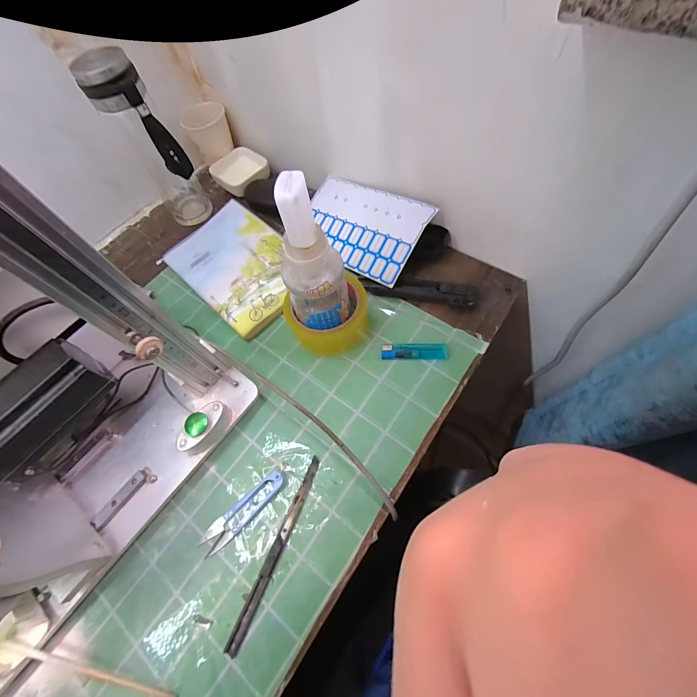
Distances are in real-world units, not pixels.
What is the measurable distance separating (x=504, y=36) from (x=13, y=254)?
0.372 m

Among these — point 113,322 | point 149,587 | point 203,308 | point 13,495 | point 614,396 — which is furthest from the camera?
point 203,308

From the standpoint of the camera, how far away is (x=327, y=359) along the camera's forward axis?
395mm

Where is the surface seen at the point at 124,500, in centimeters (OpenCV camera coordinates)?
(-22.6, 15.3, 32.0)

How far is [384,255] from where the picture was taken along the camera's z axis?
0.421 m

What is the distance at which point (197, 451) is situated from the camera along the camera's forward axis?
0.337m

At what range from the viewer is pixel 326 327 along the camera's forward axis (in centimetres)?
36.1

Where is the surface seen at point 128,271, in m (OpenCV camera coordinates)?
(-0.339, -0.119, 0.489)

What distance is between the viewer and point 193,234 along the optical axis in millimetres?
486

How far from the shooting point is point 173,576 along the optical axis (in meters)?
0.310

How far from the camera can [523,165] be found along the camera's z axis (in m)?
0.315

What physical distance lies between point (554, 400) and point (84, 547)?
60.3 centimetres

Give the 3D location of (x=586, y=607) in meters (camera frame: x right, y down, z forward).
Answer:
(0.083, 0.091, 0.111)

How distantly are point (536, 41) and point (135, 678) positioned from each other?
2.031 feet

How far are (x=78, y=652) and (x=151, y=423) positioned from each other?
0.678ft

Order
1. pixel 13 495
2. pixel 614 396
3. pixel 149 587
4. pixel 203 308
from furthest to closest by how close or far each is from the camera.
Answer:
pixel 203 308, pixel 614 396, pixel 149 587, pixel 13 495

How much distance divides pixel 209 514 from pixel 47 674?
6.95 inches

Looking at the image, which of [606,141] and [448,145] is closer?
[606,141]

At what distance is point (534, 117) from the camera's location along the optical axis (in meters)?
0.281

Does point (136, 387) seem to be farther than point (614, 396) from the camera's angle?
Yes

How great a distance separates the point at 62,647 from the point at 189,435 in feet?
0.702

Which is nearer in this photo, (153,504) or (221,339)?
(153,504)

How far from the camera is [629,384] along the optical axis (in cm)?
32.1
